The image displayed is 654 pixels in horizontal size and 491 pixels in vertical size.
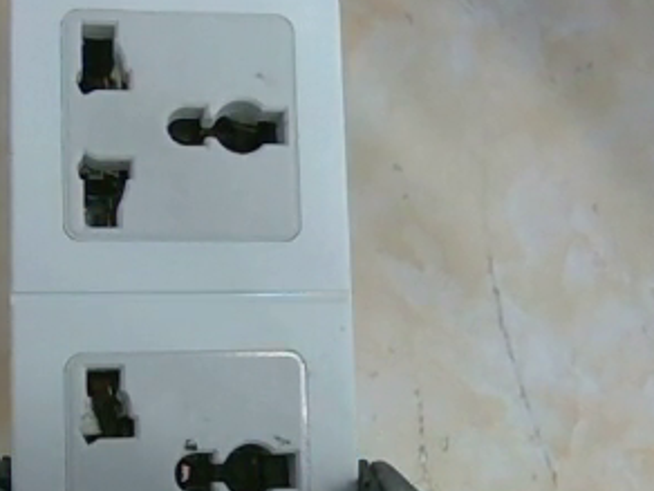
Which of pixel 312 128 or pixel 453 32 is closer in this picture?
pixel 312 128

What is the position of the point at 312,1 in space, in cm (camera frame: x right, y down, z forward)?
(-0.3, -3.5, 14.7)

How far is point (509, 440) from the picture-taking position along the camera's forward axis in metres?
0.27

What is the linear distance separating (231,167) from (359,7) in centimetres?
16.6

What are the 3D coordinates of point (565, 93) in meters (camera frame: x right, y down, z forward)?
(0.073, -0.047, 0.325)

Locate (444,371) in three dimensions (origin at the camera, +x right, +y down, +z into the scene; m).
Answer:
(0.031, 0.034, 0.265)

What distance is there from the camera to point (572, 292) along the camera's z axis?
29.8 cm

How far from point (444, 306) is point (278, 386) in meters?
0.14

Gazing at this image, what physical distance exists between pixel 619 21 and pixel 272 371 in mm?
256

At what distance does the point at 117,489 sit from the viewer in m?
0.12

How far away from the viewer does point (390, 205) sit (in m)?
0.28

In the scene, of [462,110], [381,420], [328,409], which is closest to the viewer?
[328,409]

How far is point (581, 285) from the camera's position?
0.30 metres

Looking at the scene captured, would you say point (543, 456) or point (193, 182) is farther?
point (543, 456)

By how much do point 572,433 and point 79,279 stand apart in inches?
7.42

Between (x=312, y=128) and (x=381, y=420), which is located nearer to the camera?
(x=312, y=128)

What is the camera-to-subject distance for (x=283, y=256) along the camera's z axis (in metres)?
0.14

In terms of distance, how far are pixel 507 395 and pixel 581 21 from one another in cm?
13.6

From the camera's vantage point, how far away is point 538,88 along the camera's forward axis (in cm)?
31.9

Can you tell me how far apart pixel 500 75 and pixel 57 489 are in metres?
0.23

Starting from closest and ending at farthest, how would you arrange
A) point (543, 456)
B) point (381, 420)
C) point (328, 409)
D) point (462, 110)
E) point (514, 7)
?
point (328, 409) → point (381, 420) → point (543, 456) → point (462, 110) → point (514, 7)

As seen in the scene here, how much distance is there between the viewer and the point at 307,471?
0.13 meters

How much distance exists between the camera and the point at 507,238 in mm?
292
